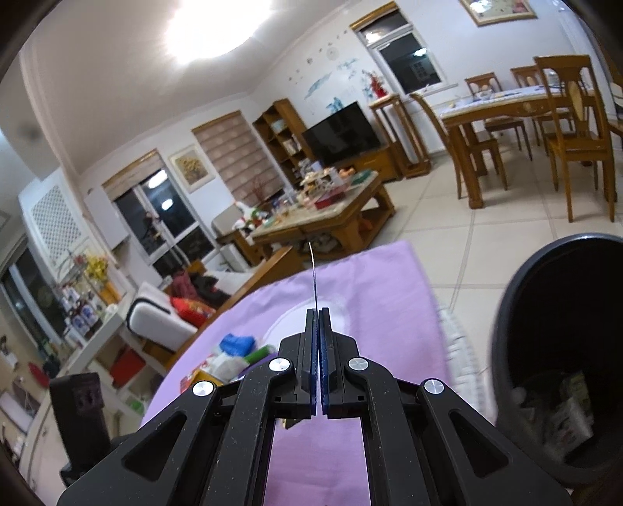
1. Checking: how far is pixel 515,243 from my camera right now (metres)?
1.06
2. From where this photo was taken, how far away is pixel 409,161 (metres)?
2.94
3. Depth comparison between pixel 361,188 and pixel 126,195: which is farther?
pixel 126,195
